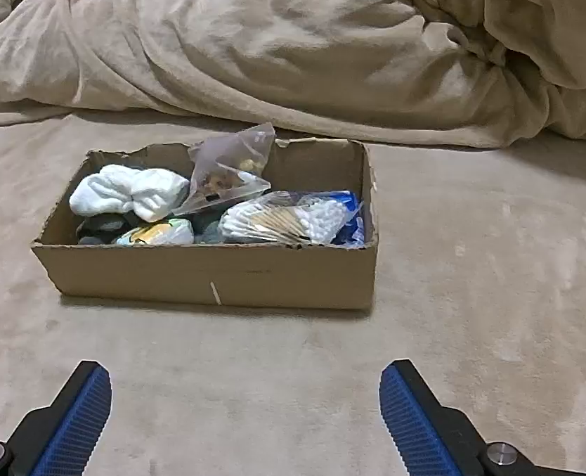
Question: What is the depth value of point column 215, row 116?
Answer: 49.5 centimeters

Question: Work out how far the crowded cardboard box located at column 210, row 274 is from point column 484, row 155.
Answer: 34.4 centimeters

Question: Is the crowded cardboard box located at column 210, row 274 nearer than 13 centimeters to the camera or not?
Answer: no

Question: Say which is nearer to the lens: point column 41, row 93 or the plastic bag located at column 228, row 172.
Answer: the plastic bag located at column 228, row 172

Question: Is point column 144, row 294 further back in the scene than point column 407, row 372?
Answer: yes

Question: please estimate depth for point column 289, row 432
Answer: 25.3 centimeters

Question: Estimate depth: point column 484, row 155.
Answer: 45.5 centimeters

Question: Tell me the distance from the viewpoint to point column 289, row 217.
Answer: 29.3 centimeters

